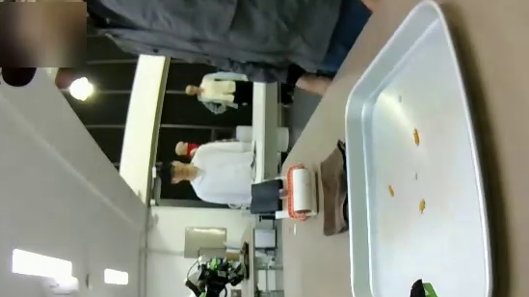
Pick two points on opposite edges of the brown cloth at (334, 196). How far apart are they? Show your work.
True size ≈ 16.6 cm
Edges: (332, 153), (336, 234)
Size in the image = sqrt((336 - 332)^2 + (234 - 153)^2) = 81 px
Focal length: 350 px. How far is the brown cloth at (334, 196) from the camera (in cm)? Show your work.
Depth = focal length * true size / size in the image = 350 * 16.6 / 81 = 71.7 cm
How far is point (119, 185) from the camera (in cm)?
436.7
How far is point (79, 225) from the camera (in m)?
3.018
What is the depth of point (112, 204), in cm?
403.1
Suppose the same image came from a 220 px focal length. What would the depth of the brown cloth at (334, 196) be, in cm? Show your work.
Depth = focal length * true size / size in the image = 220 * 16.6 / 81 = 45.1 cm
